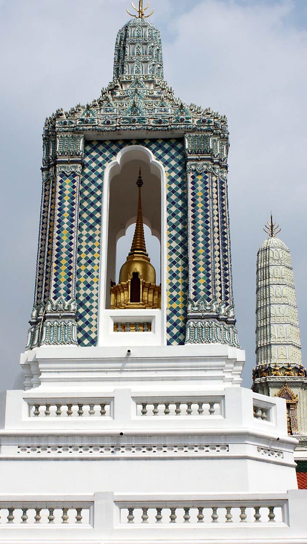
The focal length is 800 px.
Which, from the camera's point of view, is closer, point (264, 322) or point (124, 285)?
point (124, 285)

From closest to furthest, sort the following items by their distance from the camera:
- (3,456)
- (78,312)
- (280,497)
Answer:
(280,497)
(3,456)
(78,312)

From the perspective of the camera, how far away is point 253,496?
983 cm

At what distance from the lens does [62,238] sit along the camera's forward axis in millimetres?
14869

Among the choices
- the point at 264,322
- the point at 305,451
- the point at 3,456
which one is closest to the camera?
the point at 3,456

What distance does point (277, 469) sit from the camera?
12.1 m

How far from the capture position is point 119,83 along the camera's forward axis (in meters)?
16.7

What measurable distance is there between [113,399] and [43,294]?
3487mm

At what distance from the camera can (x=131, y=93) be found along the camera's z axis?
16286mm

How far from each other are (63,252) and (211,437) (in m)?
4.89

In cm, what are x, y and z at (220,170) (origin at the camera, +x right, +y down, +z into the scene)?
(130, -197, 1572)

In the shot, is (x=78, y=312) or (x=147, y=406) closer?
(x=147, y=406)

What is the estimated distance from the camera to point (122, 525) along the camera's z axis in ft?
32.1

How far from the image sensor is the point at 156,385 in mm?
13335

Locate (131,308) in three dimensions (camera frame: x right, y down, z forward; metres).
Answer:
(-0.42, 0.69, 15.21)

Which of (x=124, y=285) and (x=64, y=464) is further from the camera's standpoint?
(x=124, y=285)

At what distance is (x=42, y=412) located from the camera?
12.0 meters

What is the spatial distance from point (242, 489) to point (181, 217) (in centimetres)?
566

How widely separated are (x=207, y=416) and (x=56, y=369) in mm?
3061

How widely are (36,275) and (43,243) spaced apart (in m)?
0.62

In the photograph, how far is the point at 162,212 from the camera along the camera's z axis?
597 inches

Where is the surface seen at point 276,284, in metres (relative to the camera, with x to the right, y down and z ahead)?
(7.72, 0.80, 50.44)

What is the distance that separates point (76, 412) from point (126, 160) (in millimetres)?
6037
